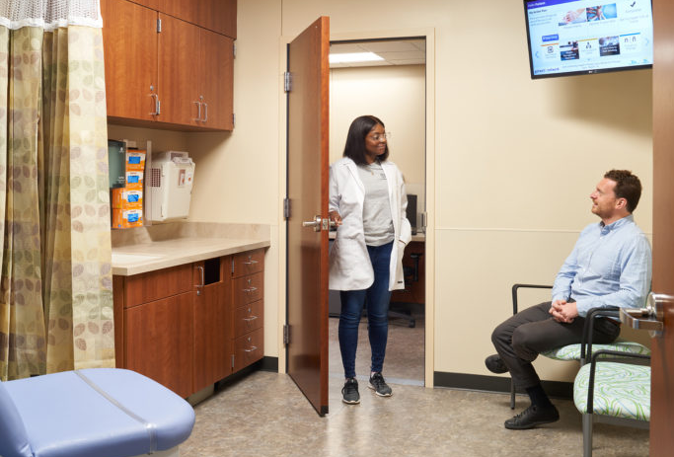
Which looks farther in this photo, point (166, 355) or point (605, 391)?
point (166, 355)

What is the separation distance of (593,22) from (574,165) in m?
0.78

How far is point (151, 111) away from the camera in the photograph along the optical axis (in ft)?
11.7

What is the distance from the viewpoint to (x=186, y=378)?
11.5 feet

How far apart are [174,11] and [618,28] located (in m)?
2.29

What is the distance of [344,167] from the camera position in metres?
3.84

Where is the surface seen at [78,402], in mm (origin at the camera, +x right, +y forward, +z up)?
(-603, 1606, -405)

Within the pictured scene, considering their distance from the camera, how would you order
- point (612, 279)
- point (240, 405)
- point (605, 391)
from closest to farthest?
point (605, 391), point (612, 279), point (240, 405)

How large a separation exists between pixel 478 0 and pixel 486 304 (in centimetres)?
173

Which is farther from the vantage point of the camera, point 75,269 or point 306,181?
point 306,181

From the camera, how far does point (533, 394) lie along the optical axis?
3389mm

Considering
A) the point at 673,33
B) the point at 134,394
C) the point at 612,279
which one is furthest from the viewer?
the point at 612,279

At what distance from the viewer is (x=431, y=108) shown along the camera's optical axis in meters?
3.98

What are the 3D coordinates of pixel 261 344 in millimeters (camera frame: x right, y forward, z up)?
(-480, 4343, -737)

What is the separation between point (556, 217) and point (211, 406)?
2.16 metres

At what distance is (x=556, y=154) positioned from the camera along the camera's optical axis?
3.78 m

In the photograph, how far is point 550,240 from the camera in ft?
12.5

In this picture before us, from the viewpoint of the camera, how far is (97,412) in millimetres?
1539

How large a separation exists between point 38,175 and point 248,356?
1797mm

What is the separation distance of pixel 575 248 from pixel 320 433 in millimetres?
1567

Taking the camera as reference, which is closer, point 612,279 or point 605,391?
point 605,391

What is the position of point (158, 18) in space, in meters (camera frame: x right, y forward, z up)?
(-0.93, 3.57, 1.09)

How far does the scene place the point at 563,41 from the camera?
11.4 ft
